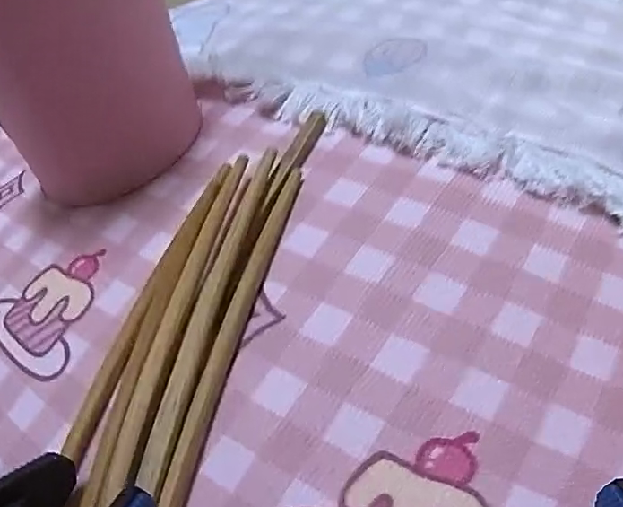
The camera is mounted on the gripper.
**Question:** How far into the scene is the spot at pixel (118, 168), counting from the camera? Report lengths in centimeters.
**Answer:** 20.8 centimeters

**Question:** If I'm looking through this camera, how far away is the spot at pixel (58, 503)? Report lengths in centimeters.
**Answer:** 12.4 centimeters

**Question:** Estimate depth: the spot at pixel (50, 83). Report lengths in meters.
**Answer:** 0.174 meters

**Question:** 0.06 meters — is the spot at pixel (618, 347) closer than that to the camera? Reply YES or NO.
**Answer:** NO

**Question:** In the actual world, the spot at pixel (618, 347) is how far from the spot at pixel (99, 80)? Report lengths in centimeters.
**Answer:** 18.9 centimeters

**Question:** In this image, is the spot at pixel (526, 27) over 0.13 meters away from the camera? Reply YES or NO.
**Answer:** YES

